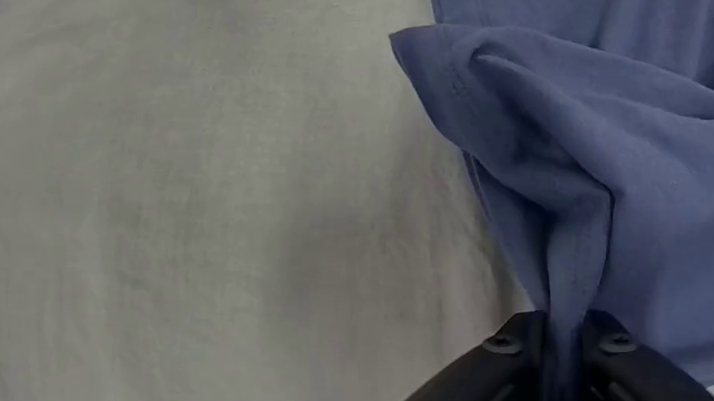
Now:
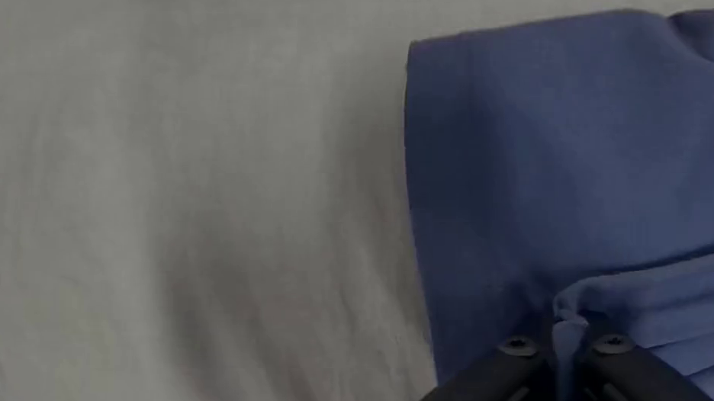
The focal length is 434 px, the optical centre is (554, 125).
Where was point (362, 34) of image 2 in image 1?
[327, 323]
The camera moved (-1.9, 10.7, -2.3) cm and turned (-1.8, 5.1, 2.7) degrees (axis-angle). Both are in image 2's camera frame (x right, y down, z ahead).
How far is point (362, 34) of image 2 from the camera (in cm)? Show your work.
Match in image 1: (327, 323)
Lens distortion: too large to triangulate
Depth ≈ 15.2 cm
